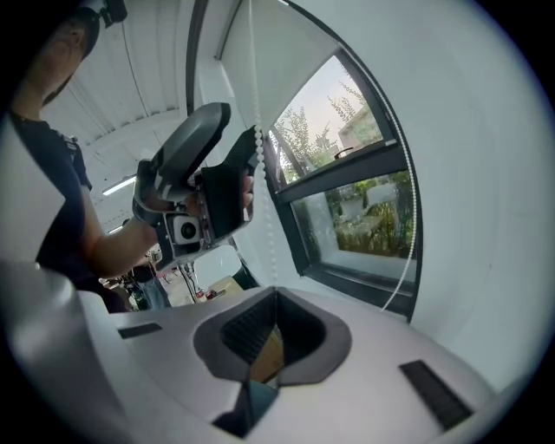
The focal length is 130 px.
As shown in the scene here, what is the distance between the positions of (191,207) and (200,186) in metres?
0.03

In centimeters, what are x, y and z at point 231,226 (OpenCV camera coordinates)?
(-4.8, 0.3, 13.1)

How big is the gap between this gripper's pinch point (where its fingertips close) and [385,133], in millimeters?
453

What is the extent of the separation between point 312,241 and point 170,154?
39.72 inches

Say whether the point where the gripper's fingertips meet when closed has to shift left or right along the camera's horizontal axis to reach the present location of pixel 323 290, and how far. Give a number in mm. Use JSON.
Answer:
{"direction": "right", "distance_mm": 284}

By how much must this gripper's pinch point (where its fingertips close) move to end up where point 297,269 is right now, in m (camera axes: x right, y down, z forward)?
(0.143, 0.285, 0.823)

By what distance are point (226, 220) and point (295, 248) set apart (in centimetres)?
84.0

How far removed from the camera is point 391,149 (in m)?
0.27

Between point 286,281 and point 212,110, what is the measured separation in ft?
3.15

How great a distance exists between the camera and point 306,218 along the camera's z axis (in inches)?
38.88

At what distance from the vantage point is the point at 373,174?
1.161 ft

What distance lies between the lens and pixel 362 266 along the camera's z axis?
71.1cm

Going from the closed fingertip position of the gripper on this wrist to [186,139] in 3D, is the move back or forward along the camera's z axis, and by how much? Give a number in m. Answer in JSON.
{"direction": "back", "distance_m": 0.032}

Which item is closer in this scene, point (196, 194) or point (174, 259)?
point (174, 259)

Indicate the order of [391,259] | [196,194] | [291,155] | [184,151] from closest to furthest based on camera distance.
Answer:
[184,151] → [196,194] → [391,259] → [291,155]

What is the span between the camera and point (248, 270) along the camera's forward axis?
56.79 inches

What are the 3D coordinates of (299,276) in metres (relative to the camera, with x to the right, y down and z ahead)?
(0.159, 0.399, 0.940)

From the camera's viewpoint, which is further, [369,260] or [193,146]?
[369,260]

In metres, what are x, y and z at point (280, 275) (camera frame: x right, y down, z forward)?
(0.014, 0.358, 0.864)

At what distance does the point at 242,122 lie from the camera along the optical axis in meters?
0.78

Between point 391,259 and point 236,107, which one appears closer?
point 391,259

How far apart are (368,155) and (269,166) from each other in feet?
2.06

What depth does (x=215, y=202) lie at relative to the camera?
127 millimetres

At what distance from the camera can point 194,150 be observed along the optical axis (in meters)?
0.08

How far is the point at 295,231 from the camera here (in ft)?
3.07

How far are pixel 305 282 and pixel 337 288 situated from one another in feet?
0.82

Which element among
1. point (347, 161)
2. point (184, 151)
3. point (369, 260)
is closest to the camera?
point (184, 151)
